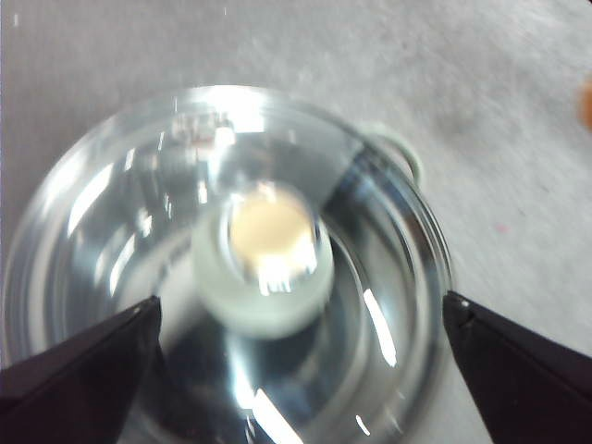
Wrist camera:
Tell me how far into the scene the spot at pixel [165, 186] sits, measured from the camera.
26 cm
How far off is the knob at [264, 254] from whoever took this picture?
18 cm
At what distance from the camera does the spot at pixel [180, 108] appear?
26 cm
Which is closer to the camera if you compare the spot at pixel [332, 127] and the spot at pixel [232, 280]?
the spot at pixel [232, 280]
